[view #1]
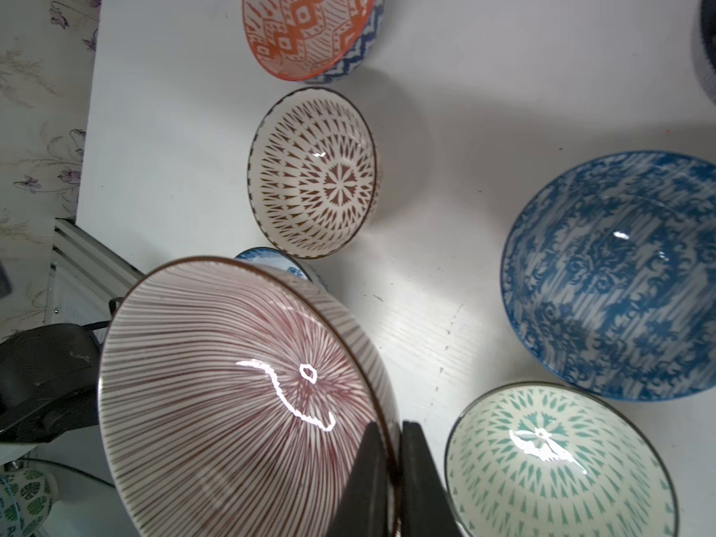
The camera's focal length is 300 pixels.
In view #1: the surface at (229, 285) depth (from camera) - 116 mm.
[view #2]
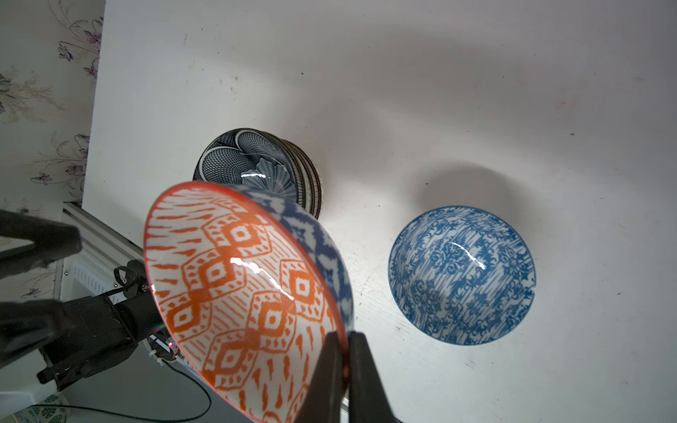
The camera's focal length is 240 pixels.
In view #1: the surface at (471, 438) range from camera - 207 mm.
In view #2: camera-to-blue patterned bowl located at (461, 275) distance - 248 mm.
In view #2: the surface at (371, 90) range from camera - 271 mm.
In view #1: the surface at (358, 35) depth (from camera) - 199 mm.
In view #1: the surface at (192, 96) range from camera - 351 mm.
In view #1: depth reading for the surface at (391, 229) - 253 mm.
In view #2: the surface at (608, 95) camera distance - 209 mm.
